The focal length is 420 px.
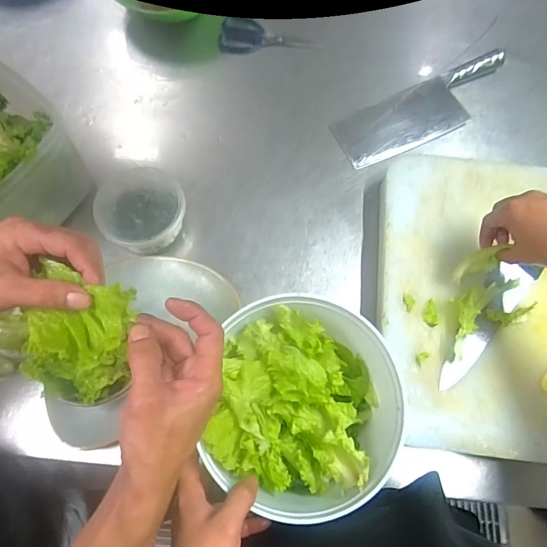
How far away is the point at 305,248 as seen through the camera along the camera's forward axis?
0.613 meters

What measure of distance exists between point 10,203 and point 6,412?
260mm

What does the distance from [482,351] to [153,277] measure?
16.77 inches

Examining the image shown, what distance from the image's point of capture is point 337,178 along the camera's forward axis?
0.654 metres

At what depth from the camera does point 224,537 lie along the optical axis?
34.7cm

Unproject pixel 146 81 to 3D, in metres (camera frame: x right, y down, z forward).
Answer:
(-0.218, -0.329, 0.729)

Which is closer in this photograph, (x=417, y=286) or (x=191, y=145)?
(x=417, y=286)

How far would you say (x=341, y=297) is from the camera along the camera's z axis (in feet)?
1.934

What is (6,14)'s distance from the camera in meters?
0.782

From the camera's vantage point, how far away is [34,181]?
1.744ft

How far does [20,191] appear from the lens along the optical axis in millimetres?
515

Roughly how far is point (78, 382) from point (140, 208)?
0.756 ft

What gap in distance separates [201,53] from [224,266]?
408mm

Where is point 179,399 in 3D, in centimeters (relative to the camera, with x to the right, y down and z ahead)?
(-6.9, 9.2, 31.0)

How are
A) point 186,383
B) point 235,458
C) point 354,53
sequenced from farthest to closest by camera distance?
1. point 354,53
2. point 235,458
3. point 186,383

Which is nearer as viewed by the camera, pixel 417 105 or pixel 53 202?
pixel 53 202

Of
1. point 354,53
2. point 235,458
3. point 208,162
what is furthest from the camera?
point 354,53

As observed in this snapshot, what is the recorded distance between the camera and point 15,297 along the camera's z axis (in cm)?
31.5

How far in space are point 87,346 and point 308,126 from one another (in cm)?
50.3

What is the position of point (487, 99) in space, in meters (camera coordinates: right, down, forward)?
(0.355, -0.289, 0.704)

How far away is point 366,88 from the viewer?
2.344 feet

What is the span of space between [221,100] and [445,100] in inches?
14.56

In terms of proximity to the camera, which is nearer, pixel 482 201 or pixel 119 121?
pixel 482 201
